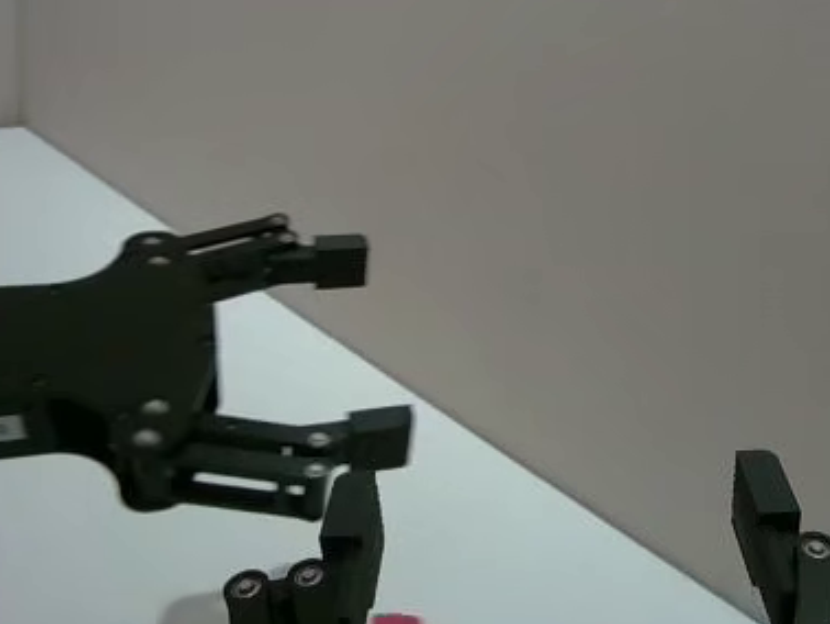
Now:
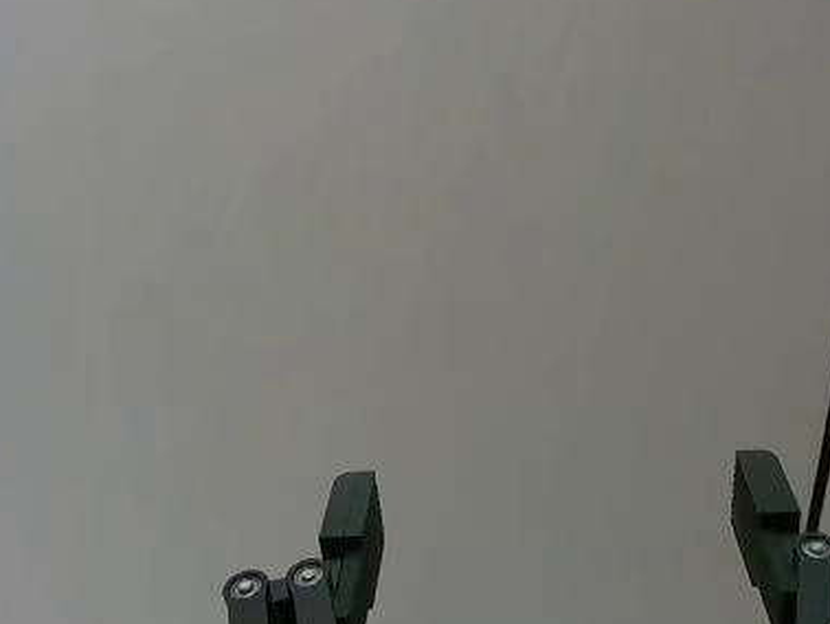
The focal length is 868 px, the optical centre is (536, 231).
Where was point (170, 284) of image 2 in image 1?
[782, 47]
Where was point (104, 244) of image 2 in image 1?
[713, 0]
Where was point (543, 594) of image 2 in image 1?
out of view
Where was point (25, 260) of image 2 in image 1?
[623, 9]
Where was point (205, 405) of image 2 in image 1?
[796, 174]
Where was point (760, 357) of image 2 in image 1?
out of view
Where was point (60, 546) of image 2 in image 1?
[612, 281]
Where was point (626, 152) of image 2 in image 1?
out of view
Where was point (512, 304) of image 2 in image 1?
out of view
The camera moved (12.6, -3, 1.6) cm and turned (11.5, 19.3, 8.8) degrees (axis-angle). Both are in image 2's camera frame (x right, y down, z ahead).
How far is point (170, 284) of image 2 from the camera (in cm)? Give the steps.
Match in image 1: (782, 47)
Lens distortion: small
Corrected for the turn = (782, 47) rotated by (-11.5, -19.3, -8.8) degrees = (465, 216)
Parallax in x = 465 - 170 = 295 px
Pixels from centre = 465 - 536 = -71 px
Depth = (focal length × move right - pixels from centre × move ahead) / parallax = (868 × 12.6 - (-71) × 1.6) / 295 = (10936.8 - (-113.6)) / 295 = 11050.4 / 295 = 37.5 cm
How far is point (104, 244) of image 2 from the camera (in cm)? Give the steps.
Match in image 1: (713, 0)
Lens distortion: small
Corrected for the turn = (713, 0) rotated by (-11.5, -19.3, -8.8) degrees = (394, 180)
Parallax in x = 394 - 104 = 290 px
Pixels from centre = 394 - 536 = -142 px
Depth = (focal length × move right - pixels from centre × move ahead) / parallax = (868 × 12.6 - (-142) × 1.6) / 290 = (10936.8 - (-227.2)) / 290 = 11164 / 290 = 38.5 cm
